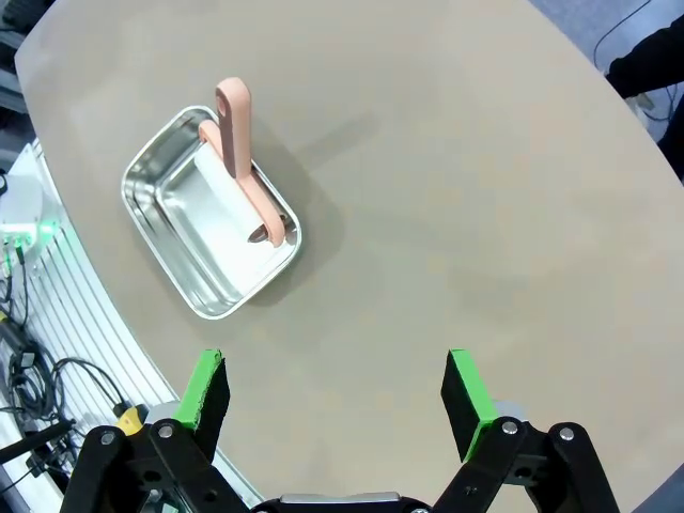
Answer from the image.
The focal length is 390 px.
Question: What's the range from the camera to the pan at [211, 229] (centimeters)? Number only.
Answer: 38.6

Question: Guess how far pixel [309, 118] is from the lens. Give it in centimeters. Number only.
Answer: 37.0

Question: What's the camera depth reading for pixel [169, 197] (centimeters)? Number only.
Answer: 39.1

